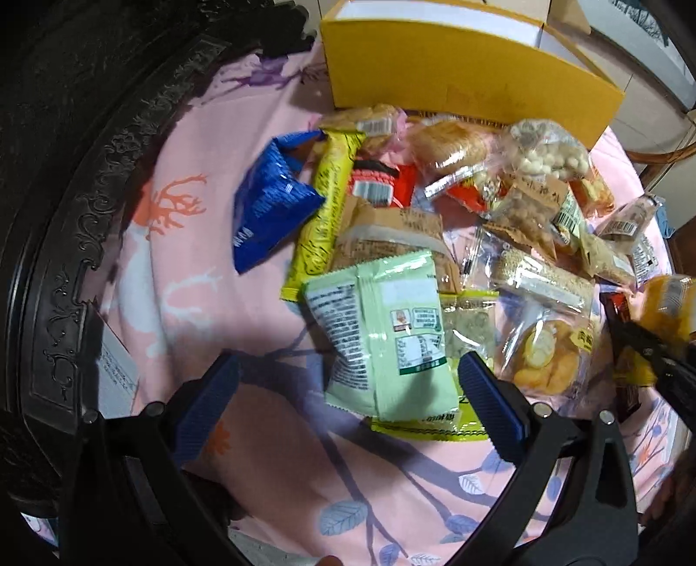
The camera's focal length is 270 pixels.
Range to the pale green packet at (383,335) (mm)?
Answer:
The distance between the lens and the pale green packet at (383,335) is 138 millimeters.
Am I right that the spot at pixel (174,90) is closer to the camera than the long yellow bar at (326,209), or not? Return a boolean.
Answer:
false
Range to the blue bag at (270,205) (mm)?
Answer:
The blue bag at (270,205) appears at a camera distance of 167 millimeters.
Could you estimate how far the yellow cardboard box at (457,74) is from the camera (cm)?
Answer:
The yellow cardboard box at (457,74) lies at roughly 17.7 centimeters from the camera.
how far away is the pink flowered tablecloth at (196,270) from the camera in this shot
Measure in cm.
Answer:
Measured from the camera, the pink flowered tablecloth at (196,270) is 21.1 centimeters away.
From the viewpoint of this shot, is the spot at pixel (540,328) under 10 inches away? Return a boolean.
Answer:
true
